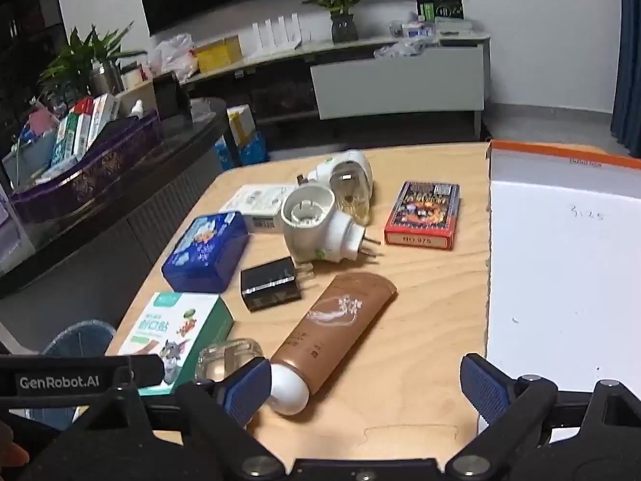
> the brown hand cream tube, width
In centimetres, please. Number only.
3.6
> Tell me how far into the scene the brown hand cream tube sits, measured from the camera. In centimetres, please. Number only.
24.3
